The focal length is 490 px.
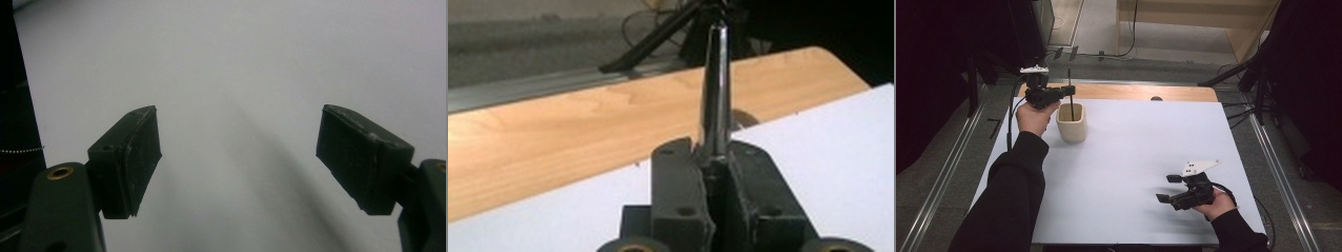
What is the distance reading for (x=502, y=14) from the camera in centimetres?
165.3

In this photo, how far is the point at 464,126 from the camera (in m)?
0.348

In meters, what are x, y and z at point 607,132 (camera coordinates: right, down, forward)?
(-0.052, 0.006, 0.398)

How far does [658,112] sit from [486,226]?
8.10 inches

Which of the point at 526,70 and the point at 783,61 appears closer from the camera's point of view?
the point at 783,61

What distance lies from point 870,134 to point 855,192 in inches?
4.04

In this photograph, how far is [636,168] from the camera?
348 millimetres

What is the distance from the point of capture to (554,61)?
61.94 inches

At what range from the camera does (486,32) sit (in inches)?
61.28

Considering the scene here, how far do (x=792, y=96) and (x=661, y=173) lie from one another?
0.467m

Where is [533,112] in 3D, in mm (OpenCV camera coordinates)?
(-109, -10, 384)

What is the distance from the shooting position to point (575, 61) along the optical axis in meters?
1.608

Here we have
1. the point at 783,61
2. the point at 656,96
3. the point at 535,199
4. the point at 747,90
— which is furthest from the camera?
the point at 783,61

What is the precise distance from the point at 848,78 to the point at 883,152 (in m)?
0.165

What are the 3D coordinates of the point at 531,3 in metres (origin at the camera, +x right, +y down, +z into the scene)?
(-0.498, -0.433, 1.762)

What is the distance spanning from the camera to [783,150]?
16.73 inches

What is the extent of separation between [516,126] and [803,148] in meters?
0.248

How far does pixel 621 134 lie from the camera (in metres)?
0.402

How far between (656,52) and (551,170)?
148.9 cm

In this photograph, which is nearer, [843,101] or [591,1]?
[843,101]

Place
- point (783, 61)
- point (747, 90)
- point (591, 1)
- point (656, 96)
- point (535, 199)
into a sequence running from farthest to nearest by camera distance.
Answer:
1. point (591, 1)
2. point (783, 61)
3. point (747, 90)
4. point (656, 96)
5. point (535, 199)

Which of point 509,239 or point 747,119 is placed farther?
point 747,119

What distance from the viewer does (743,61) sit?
1.862 feet
